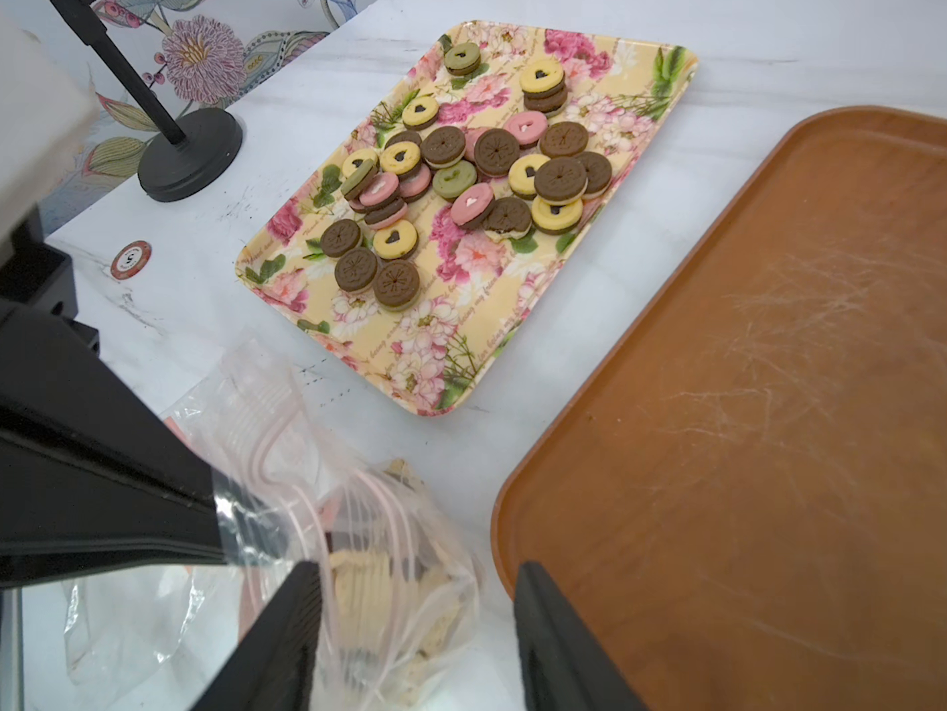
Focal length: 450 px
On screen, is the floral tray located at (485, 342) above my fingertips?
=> Yes
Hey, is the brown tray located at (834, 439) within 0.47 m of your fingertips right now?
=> Yes
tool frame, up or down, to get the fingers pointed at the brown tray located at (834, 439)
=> Down
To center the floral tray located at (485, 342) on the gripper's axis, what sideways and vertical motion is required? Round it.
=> Right by 4 cm / down by 3 cm
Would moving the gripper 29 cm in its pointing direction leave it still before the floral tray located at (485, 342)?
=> No
